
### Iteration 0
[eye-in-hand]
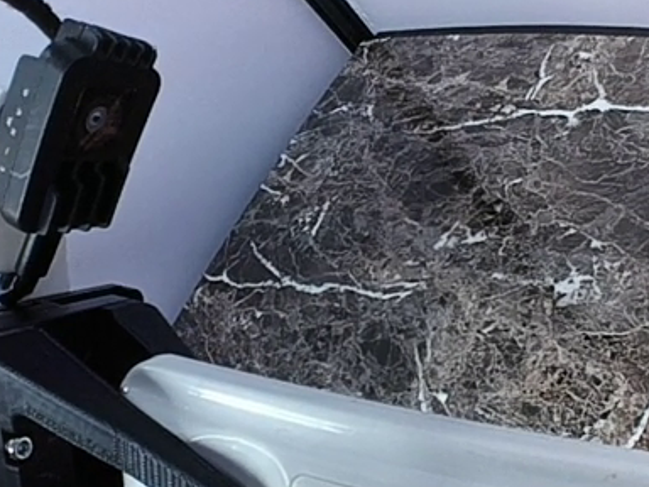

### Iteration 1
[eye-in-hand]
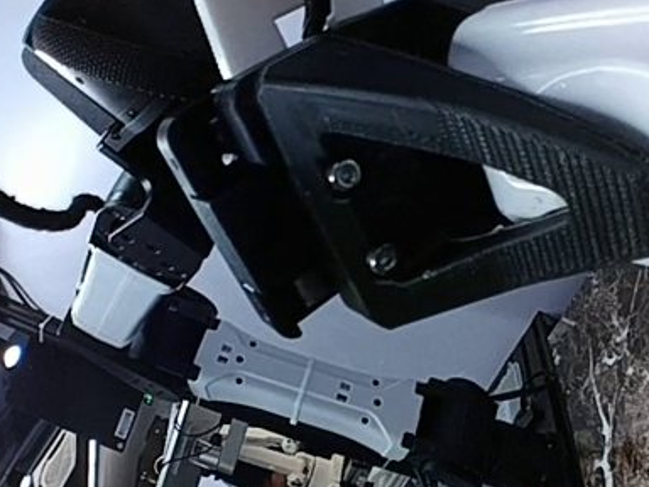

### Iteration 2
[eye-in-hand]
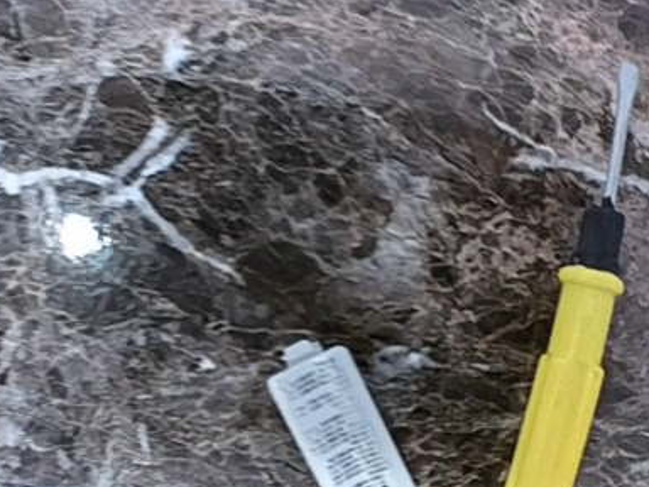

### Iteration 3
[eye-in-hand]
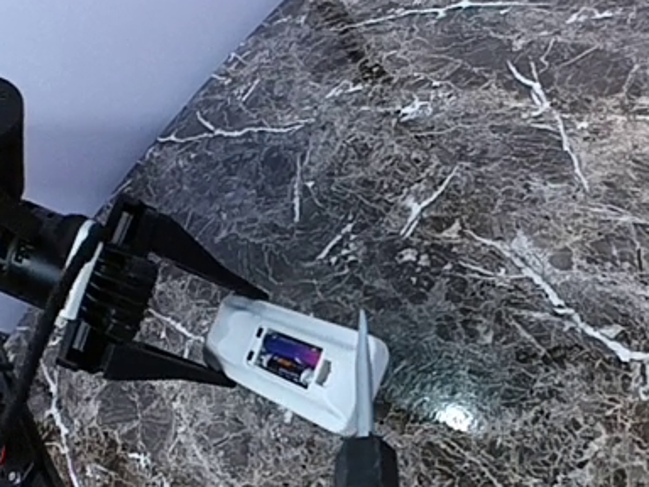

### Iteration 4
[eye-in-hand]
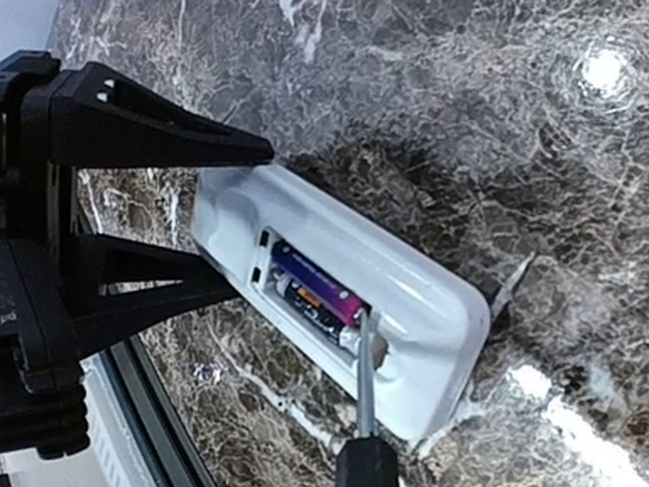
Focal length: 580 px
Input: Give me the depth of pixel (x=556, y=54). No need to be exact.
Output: about 141 mm
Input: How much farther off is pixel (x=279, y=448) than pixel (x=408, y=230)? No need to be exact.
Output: about 44 mm
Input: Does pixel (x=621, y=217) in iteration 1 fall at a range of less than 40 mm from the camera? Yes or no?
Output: no
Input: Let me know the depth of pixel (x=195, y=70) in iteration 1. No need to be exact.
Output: about 188 mm
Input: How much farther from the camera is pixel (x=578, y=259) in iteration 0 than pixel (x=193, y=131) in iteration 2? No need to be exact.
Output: 183 mm
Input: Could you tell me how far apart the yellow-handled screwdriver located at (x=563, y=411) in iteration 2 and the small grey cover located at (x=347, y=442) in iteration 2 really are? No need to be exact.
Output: about 60 mm
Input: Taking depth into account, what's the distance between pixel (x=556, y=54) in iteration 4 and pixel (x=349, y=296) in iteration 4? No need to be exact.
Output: about 89 mm
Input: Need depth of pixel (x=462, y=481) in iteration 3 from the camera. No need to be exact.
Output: about 290 mm
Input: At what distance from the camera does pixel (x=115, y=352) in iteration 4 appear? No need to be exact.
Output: about 358 mm
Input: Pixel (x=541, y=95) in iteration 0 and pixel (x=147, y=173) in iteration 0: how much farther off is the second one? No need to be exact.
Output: about 168 mm
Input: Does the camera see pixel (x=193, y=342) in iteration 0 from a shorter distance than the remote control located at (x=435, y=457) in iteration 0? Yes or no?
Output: no
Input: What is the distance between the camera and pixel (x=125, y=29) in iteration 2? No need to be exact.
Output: about 183 mm
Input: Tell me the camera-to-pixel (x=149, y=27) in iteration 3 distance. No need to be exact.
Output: about 769 mm
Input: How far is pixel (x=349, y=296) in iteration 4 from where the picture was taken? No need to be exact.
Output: about 165 mm
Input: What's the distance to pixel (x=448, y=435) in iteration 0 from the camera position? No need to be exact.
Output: about 104 mm
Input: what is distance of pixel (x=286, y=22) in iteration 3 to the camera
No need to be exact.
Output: about 769 mm
